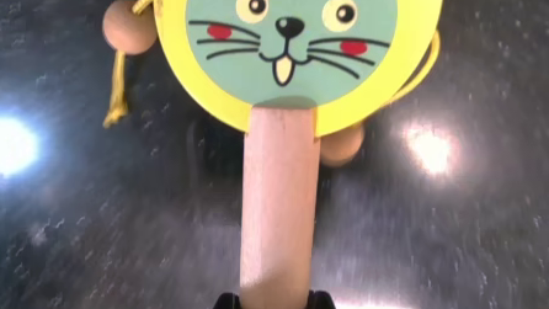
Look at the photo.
Between the spot at pixel (272, 153) and the spot at pixel (0, 139), what's closest to the camera? the spot at pixel (272, 153)
I want to know how far the cat-face rattle drum located at (298, 26) is from the spot at pixel (3, 123). about 9.9 centimetres
How far is the cat-face rattle drum located at (298, 26) from me, looking through this camera? about 7.1 centimetres
Work out how much farther the spot at pixel (3, 123) lies from the camera than the spot at pixel (260, 184) does. about 3.9 centimetres
For this image, determine the depth of the spot at pixel (166, 168). about 11.9 centimetres
What distance is the spot at pixel (453, 16) from the camera at? about 10.1 centimetres
Say the depth of the spot at pixel (388, 126). about 11.1 centimetres
What distance is there between the spot at pixel (166, 168) and the spot at pixel (272, 153)? about 5.4 centimetres
